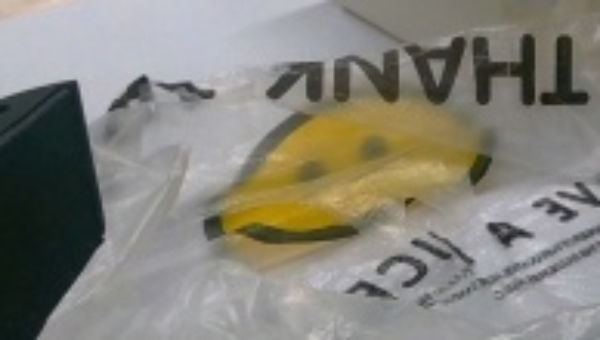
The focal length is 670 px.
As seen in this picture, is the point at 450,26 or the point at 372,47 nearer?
the point at 450,26

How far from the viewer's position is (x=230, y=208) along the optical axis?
0.255m

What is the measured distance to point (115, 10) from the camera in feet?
1.397

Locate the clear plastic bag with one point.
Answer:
(391, 261)

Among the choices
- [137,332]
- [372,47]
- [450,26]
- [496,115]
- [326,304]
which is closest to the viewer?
[326,304]

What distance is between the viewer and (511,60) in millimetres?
247

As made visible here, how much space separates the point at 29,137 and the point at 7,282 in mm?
16

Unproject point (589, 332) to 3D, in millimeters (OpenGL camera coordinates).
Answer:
(59, -33, -133)

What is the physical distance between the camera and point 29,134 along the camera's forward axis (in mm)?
81

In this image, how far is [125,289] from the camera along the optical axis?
0.727 feet

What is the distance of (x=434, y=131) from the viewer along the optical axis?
0.247 meters

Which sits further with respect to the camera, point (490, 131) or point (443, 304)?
point (490, 131)

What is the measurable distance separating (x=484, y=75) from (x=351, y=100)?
0.051 m

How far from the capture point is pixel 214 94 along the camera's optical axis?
247 mm

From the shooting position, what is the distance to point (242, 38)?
1.259 feet

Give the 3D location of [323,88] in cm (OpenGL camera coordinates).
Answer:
(0.9, 3.0, -24.7)

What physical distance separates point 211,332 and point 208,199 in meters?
0.072

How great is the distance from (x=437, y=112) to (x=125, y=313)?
0.126m
